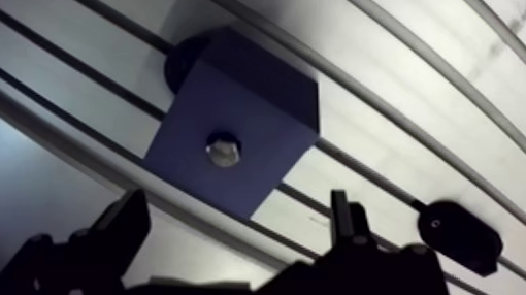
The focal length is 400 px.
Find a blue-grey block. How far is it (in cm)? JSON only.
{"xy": [248, 97], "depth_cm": 19.7}
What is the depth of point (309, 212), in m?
0.327
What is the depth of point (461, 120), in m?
0.279
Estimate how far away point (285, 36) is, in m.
0.255
